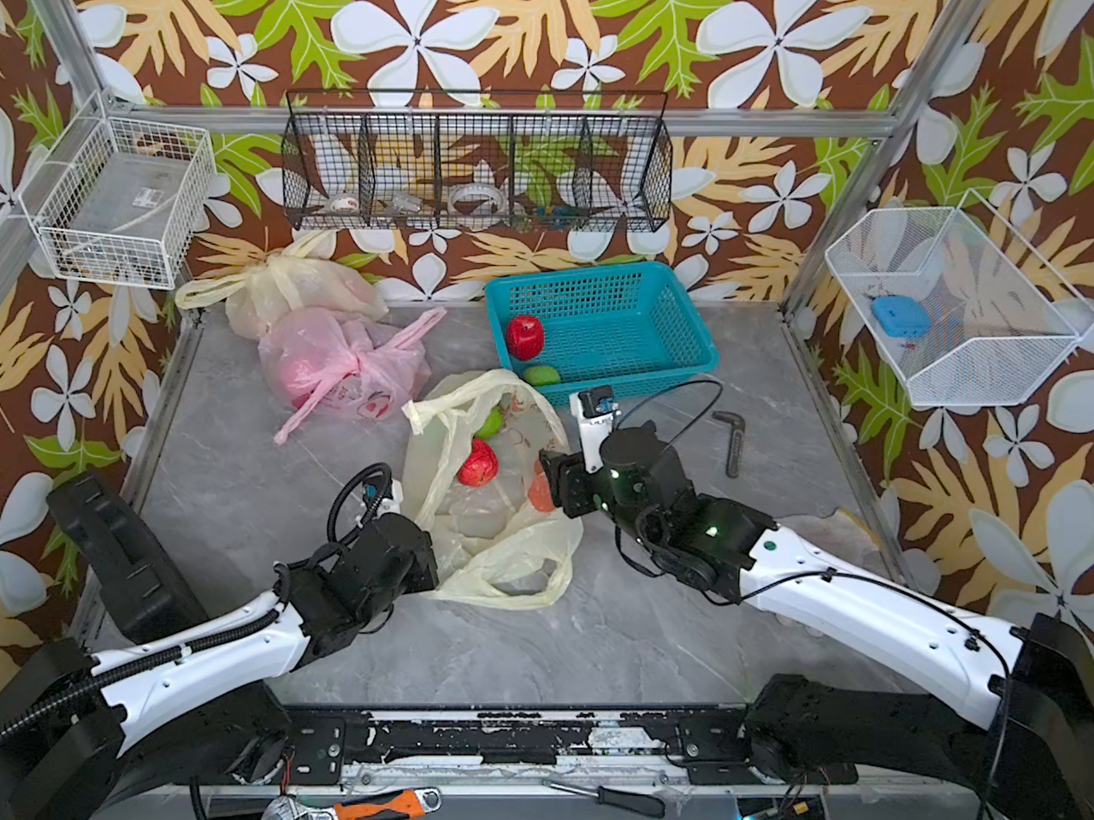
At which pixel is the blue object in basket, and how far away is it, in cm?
(901, 315), 84.9 cm
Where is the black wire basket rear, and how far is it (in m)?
(368, 158), 0.979 m
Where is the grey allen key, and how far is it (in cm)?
(731, 463), 100.6 cm
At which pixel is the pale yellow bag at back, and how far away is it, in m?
(299, 275), 1.070 m
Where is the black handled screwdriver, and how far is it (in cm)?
(645, 803), 71.3 cm
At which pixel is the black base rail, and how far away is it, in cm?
(317, 745), 75.6 cm
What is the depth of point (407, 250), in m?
1.175
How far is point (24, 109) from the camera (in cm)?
78.9
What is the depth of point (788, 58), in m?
0.891
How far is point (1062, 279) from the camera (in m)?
0.688
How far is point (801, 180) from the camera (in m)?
1.050
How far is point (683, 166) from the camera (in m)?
1.031
